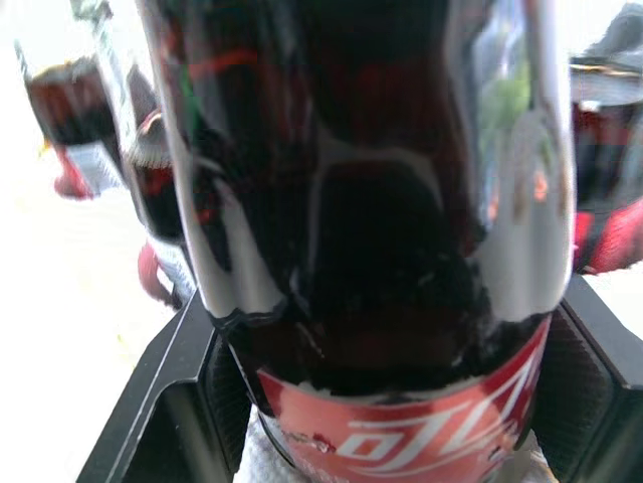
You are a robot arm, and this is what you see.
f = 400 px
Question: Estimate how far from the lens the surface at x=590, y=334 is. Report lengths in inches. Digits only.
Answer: 2.4

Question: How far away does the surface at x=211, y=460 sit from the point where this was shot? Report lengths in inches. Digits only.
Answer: 2.5

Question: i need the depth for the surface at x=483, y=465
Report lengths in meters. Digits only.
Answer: 0.064

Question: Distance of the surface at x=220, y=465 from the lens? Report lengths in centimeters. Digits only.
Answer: 6.6

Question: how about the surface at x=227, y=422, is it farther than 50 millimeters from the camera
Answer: Yes

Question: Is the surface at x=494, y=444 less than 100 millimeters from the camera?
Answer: Yes

